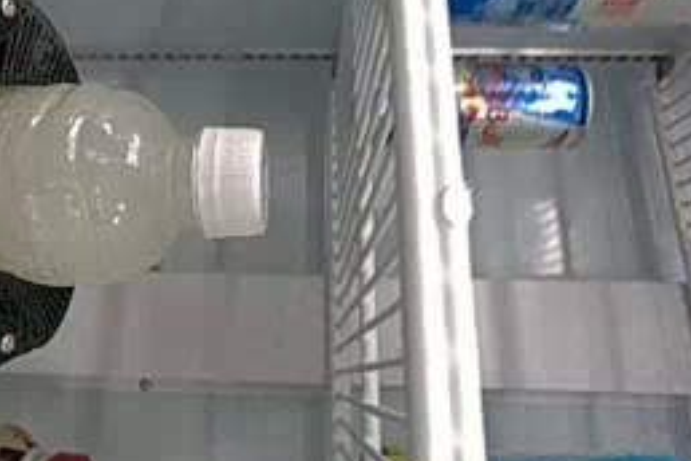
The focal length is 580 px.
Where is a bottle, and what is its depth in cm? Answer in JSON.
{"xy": [46, 183], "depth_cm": 14.2}
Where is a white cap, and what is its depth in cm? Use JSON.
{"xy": [231, 164], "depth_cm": 15.8}
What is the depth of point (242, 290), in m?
0.471
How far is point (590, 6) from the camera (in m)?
0.212
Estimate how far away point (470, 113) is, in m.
0.337
